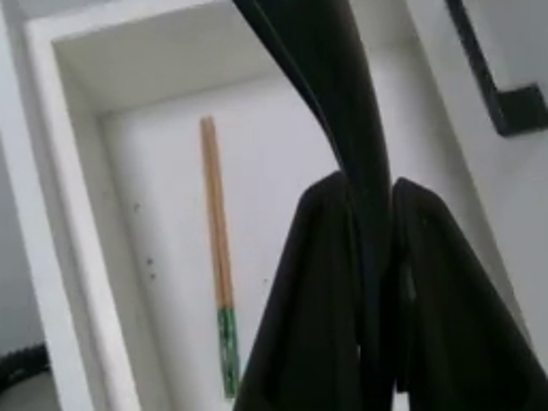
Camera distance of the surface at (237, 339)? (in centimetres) 56.6
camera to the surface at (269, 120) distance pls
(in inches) 23.9
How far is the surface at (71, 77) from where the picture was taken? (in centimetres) 52.5
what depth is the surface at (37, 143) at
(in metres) 0.442
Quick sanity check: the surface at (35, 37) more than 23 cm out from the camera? Yes
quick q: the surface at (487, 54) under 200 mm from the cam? No
